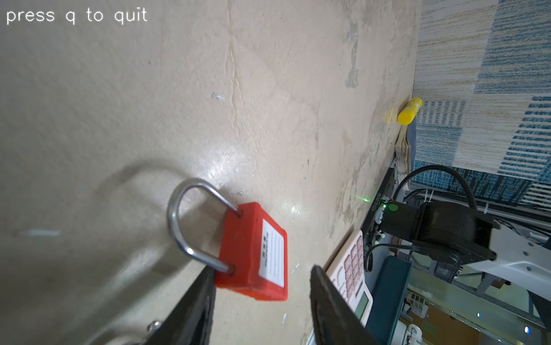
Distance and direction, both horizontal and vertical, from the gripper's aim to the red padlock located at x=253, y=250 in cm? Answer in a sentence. Aiming the tool tip at the red padlock located at x=253, y=250 without moving forward requires 0.5 cm to the left and 1.3 cm up.
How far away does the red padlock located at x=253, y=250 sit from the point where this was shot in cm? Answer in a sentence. From the lens, the red padlock located at x=253, y=250 is about 9.2 cm away.
